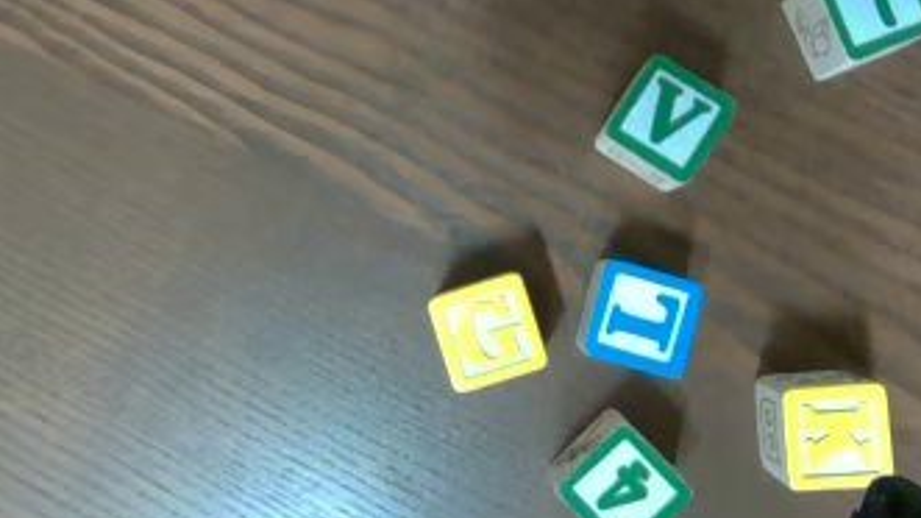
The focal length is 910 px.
> Camera distance of the blue block located at (641, 313) (mm)? A rough figure will do.
Seen from the camera, the blue block located at (641, 313) lies at a depth of 271 millimetres.
> Camera distance of the yellow block located at (482, 313) (mm)? A rough figure will do.
Seen from the camera, the yellow block located at (482, 313) lies at a depth of 276 millimetres.
> For a 70 millimetres opening, is the yellow block located at (482, 313) narrow enough? Yes or no?
yes
> I'd like to know the width of the blue block located at (641, 313). (in mm) A rough figure will do.
The true width of the blue block located at (641, 313) is 32 millimetres.
